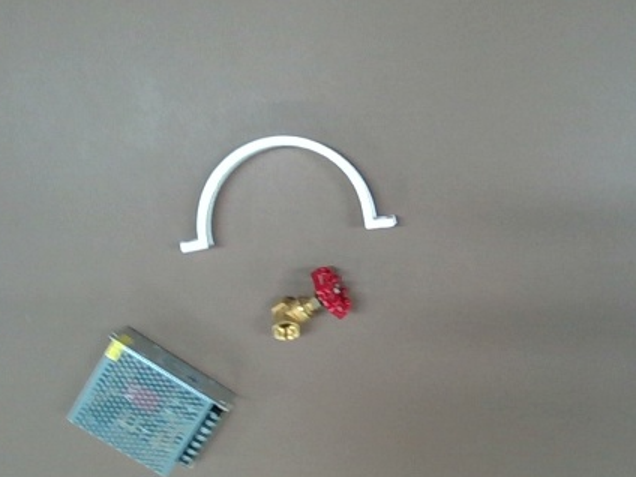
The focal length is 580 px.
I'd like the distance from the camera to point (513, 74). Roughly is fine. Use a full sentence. Point (513, 74) is at a depth of 52 centimeters.
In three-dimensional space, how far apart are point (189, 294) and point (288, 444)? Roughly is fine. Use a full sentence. The straight-line distance between point (189, 294) and point (288, 444) is 18 centimeters.
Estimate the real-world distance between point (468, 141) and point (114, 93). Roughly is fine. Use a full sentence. From point (468, 141) to point (114, 93) it is 33 centimeters.
